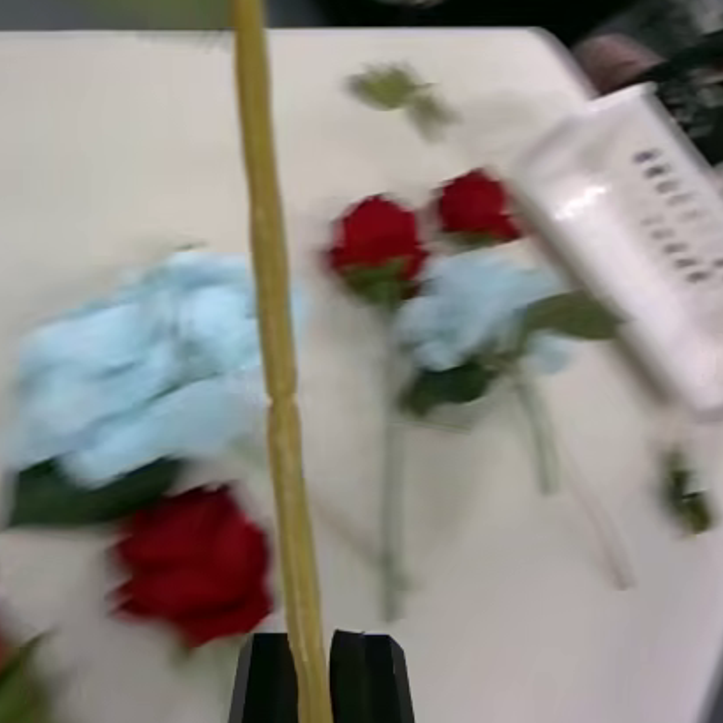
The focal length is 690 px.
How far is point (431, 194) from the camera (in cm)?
70.9
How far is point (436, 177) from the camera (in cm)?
73.0
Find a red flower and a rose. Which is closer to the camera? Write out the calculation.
Red flower: at (201, 565), depth ~ 32.6 cm
Rose: at (475, 205), depth ~ 65.7 cm
Comparison: 32.6 < 65.7
Answer: red flower
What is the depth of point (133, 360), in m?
0.34
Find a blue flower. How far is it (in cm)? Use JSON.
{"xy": [184, 353], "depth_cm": 35.1}
